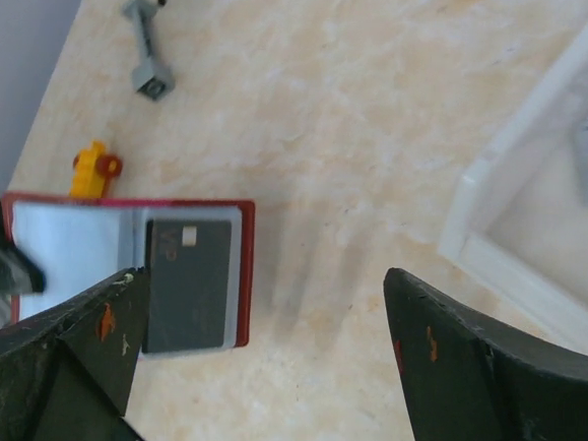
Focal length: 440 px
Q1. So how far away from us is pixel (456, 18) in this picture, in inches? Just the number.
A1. 13.2

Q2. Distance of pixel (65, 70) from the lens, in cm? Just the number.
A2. 61.8

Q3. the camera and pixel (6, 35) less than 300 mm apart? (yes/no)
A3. no

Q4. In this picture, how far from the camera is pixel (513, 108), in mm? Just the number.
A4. 302

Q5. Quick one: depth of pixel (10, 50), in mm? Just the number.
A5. 626

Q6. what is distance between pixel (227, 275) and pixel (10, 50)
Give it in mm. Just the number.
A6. 583

